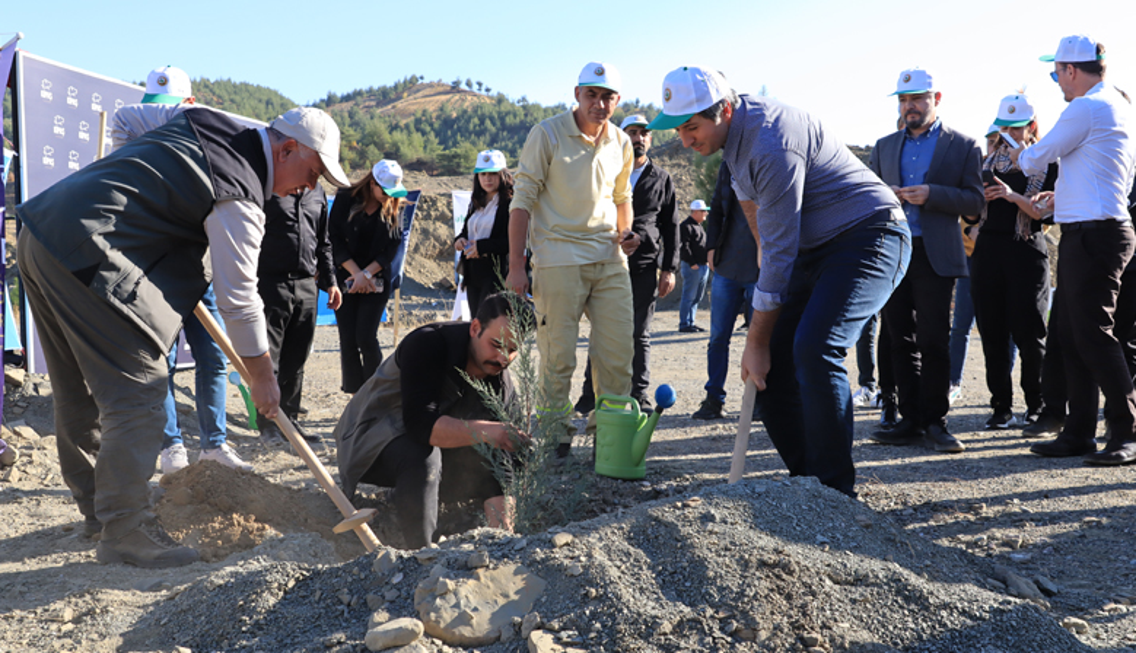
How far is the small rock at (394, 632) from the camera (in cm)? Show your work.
Edges: (364, 641), (423, 626)
Physical span ≈ 15.4 cm
Span in pixels = √((423 − 364)² + (641 − 626)²) = 61 px
Focal length ≈ 810 px
Depth = focal length × physical span / span in pixels = 810 × 15.4 / 61 = 204.5 cm
